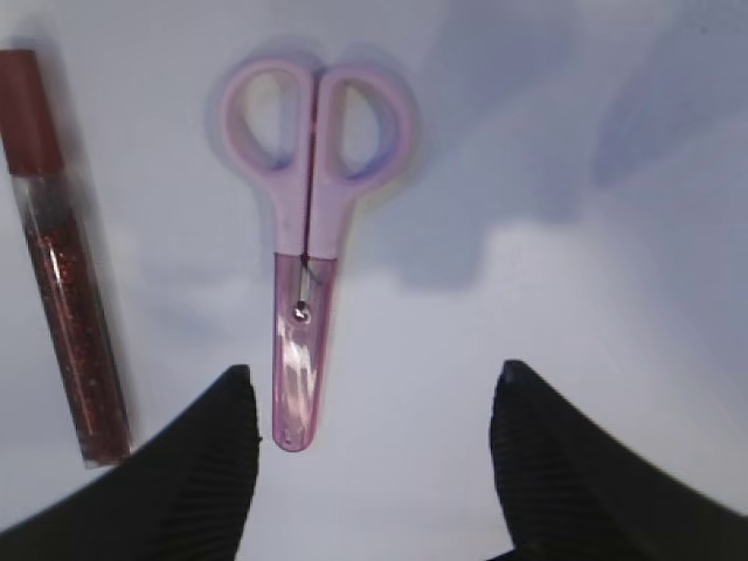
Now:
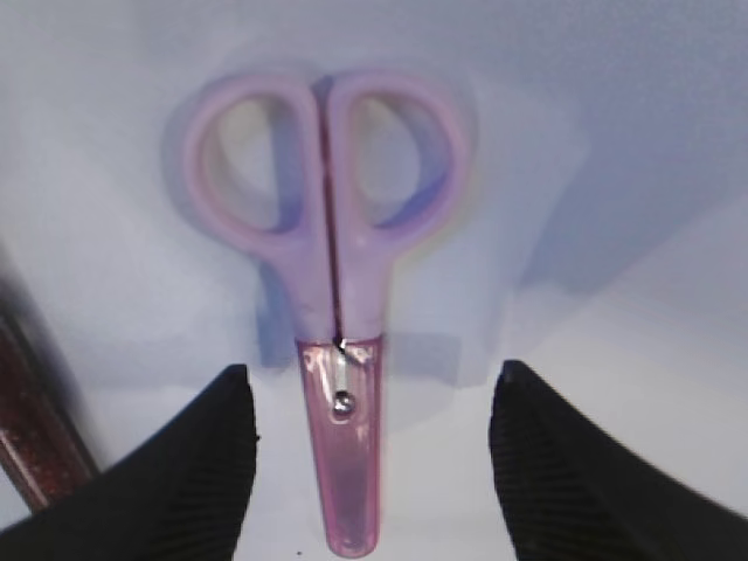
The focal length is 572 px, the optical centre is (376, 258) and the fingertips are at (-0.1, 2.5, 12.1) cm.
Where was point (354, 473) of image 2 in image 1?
[302, 372]
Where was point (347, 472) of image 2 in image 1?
[296, 369]
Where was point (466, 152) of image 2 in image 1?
[410, 130]
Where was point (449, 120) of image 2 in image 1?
[399, 103]
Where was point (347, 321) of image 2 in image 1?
[312, 242]
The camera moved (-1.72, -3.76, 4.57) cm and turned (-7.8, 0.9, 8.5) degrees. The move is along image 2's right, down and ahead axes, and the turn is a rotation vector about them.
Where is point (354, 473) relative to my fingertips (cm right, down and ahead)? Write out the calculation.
In image 1: (302, 372)
Lens distortion: small
With the camera's turn undone = (302, 372) rotated by (7.8, -0.9, -8.5) degrees = (306, 303)
Shift in y = 303 − 473 = -170 px
Pixels from centre = 303 − 258 = 45 px
Depth = (focal length × move down − pixels from centre × move ahead) ÷ shift = (572 × (-3.76) − 45 × 4.57) ÷ (-170) = (-2150.72 − 205.65) ÷ (-170) = -2356.37 ÷ (-170) = 13.9 cm
Right of the camera = (x − centre x) × depth ÷ focal length = (354 − 376) × 13.9 ÷ 572 = -0.5 cm
Down from the camera = (y − centre y) × depth ÷ focal length = (473 − 258) × 13.9 ÷ 572 = 5.2 cm
From the fingertips = (right, down, depth) − fingertips = (-0.5, 5.2, 13.9) − (-0.1, 2.5, 12.1) = (-0.4, 2.7, 1.8) cm
Between the fingers? no
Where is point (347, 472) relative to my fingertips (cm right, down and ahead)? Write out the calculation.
In image 1: (296, 369)
Lens distortion: small
With the camera's turn undone = (296, 369) rotated by (7.8, -0.9, -8.5) degrees = (300, 301)
Shift in y = 301 − 472 = -171 px
Pixels from centre = 301 − 258 = 43 px
Depth = (focal length × move down − pixels from centre × move ahead) ÷ shift = (572 × (-3.76) − 43 × 4.57) ÷ (-171) = (-2150.72 − 196.51) ÷ (-171) = -2347.23 ÷ (-171) = 13.7 cm
Right of the camera = (x − centre x) × depth ÷ focal length = (347 − 376) × 13.7 ÷ 572 = -0.7 cm
Down from the camera = (y − centre y) × depth ÷ focal length = (472 − 258) × 13.7 ÷ 572 = 5.1 cm
From the fingertips = (right, down, depth) − fingertips = (-0.7, 5.1, 13.7) − (-0.1, 2.5, 12.1) = (-0.6, 2.6, 1.6) cm
Between the fingers? no
